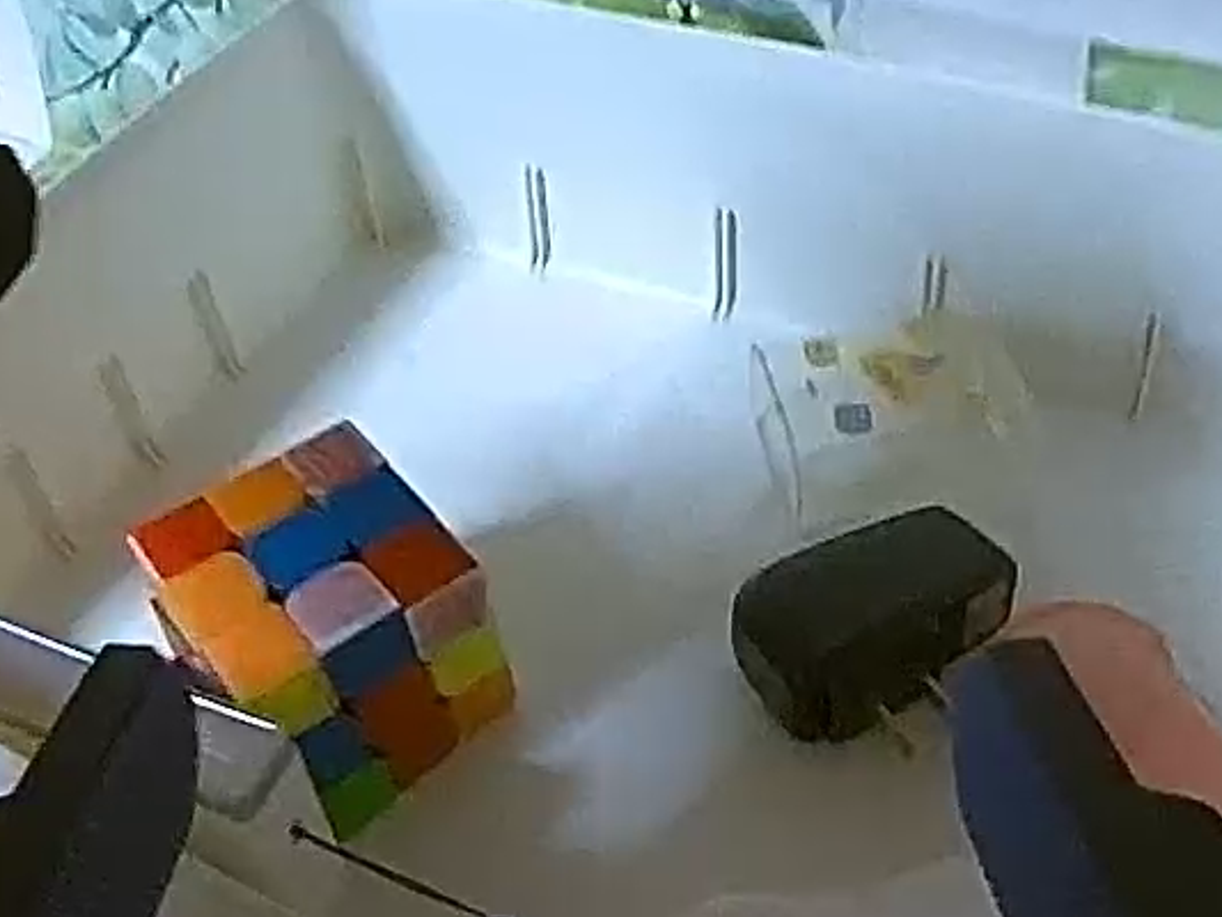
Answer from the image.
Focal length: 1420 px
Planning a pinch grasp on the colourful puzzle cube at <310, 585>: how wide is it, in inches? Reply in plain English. A gripper closing on the colourful puzzle cube at <310, 585> needs an opening of about 2.9 inches.
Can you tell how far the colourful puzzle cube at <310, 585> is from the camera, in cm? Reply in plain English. The range from the camera to the colourful puzzle cube at <310, 585> is 26.6 centimeters.
